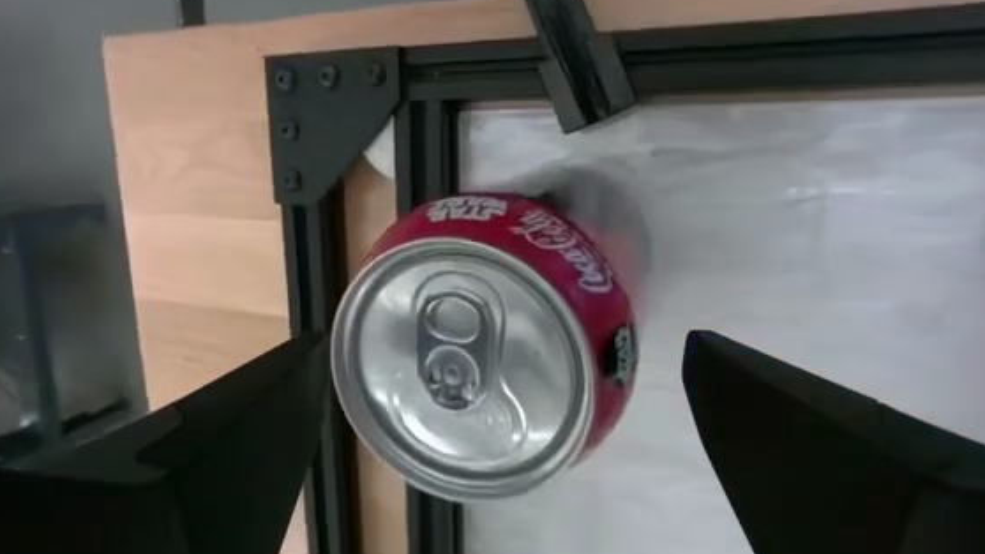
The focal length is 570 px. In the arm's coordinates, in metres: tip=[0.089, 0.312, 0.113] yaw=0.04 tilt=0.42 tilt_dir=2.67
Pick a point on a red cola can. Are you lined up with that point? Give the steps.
Red cola can: pixel (486, 346)
Spot straight below the gripper: (544, 307)
Gap right in the picture ≈ -0.015 m
Gap up in the picture ≈ -0.011 m
Picture right, in the arm's axes = (cos(yaw), sin(yaw)) = (cos(0.04), sin(0.04)) = (0.999, 0.040)
Picture up, in the arm's axes = (-sin(yaw), cos(yaw)) = (-0.040, 0.999)
Move = gap right × picture right + gap up × picture up = -0.015 × (0.999, 0.040) + (-0.011) × (-0.040, 0.999) = (-0.015, -0.012) m
Target = tip + move = (0.089, 0.312) + (-0.015, -0.012) = (0.074, 0.300) m
Length of the move = √((-0.015)² + (-0.012)²) = 0.019 m
Lined up (within 0.02 m)? 0.019 < 0.02, so yes
